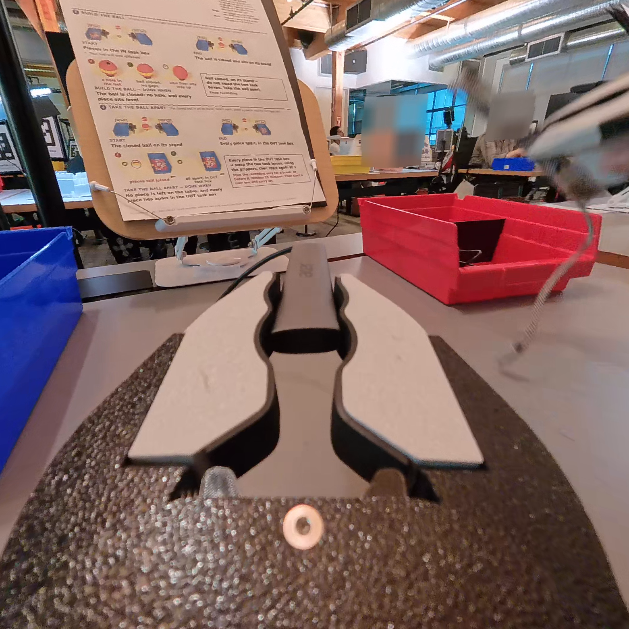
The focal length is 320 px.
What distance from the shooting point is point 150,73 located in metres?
0.404

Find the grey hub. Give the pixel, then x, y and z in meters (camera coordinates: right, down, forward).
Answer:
(306, 292), at (-0.003, -0.008, 0.118)

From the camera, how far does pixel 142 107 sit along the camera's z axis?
1.295 ft

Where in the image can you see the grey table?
[589, 399]

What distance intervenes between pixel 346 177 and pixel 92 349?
1816 millimetres

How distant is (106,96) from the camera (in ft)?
1.239

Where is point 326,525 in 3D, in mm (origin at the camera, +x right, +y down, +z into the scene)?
(2, 32, 51)

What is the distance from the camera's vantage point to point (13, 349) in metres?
0.217

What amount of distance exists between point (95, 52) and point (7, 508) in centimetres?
48.2

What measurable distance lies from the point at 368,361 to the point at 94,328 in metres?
0.382

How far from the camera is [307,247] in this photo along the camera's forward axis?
162mm

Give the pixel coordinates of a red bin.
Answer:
[484,244]

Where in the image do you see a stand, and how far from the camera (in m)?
[203,269], 0.536 m

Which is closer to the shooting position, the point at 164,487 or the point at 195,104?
the point at 164,487

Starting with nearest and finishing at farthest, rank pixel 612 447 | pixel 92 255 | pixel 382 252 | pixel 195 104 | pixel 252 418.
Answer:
1. pixel 252 418
2. pixel 612 447
3. pixel 195 104
4. pixel 382 252
5. pixel 92 255

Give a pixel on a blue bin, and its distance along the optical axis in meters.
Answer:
(3, 336), 0.203 meters

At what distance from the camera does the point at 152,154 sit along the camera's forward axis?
39.4 cm

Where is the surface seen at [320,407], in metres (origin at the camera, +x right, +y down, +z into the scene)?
(0.004, 0.070, 0.250)

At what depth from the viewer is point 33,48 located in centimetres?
473.1

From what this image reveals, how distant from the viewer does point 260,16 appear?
19.48 inches

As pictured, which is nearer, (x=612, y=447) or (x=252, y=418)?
(x=252, y=418)

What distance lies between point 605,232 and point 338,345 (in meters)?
0.914
